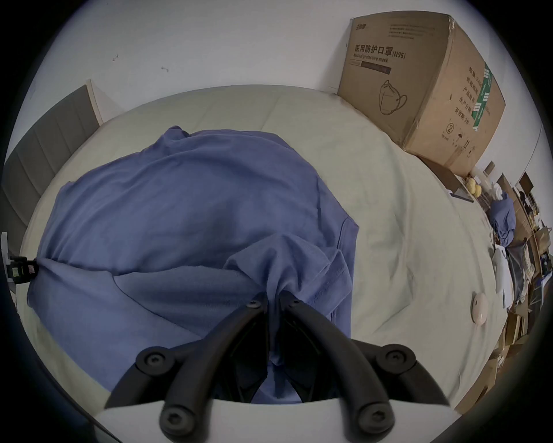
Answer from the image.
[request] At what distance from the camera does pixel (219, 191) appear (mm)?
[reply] 164 mm
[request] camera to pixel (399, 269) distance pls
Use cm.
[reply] 14.5 cm
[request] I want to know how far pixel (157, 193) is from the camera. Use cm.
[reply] 15.7 cm
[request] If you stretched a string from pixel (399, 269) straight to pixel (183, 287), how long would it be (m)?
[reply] 0.214 m
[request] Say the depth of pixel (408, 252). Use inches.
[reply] 6.2 in
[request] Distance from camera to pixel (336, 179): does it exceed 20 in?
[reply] no
